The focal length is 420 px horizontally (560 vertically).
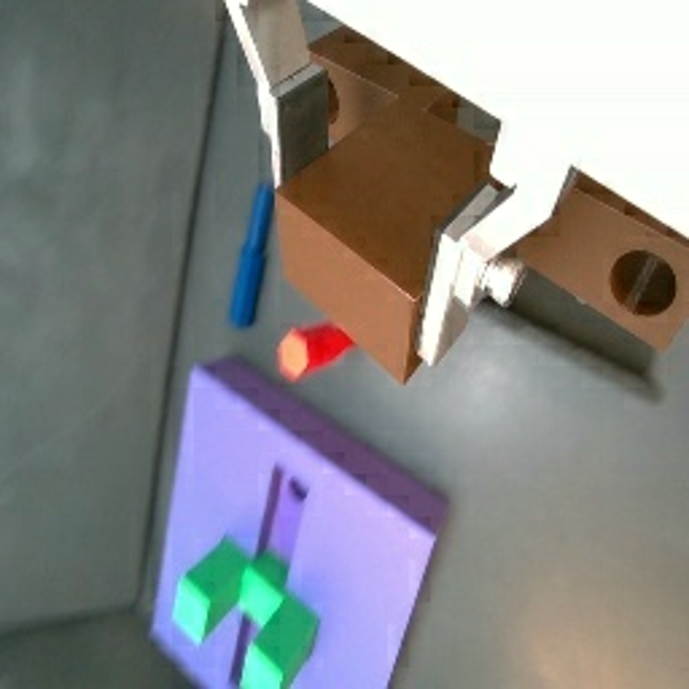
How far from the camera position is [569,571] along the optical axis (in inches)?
12.06

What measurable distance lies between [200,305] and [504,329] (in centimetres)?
30.0

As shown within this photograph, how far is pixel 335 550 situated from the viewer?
329mm

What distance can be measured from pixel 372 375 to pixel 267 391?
0.316 feet

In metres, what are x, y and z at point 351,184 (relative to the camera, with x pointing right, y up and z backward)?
(0.006, 0.047, -0.162)

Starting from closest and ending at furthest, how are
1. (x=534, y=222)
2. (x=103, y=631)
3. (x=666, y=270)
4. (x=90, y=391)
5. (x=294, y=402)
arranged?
(x=534, y=222) → (x=666, y=270) → (x=294, y=402) → (x=90, y=391) → (x=103, y=631)

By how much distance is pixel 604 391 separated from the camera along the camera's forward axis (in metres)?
0.286

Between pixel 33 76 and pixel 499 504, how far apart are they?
17.87 inches

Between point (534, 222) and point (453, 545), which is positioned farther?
point (453, 545)

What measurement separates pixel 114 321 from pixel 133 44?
19.3 centimetres

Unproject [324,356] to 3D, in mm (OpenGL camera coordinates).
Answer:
(-8, -5, -289)

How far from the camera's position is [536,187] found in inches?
3.88

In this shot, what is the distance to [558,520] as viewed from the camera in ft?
1.005

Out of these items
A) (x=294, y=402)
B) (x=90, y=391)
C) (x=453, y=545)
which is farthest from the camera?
(x=90, y=391)

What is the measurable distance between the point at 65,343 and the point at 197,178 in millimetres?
177

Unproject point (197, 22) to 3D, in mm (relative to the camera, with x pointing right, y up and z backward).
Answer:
(-125, 220, -376)

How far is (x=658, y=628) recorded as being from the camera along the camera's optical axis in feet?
0.936

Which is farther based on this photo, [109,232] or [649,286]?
[109,232]

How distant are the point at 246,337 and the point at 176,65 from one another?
19.6cm

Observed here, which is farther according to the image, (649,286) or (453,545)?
(453,545)

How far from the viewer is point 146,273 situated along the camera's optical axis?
1.377 feet

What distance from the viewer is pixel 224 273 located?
418 millimetres

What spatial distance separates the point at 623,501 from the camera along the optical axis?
287 mm
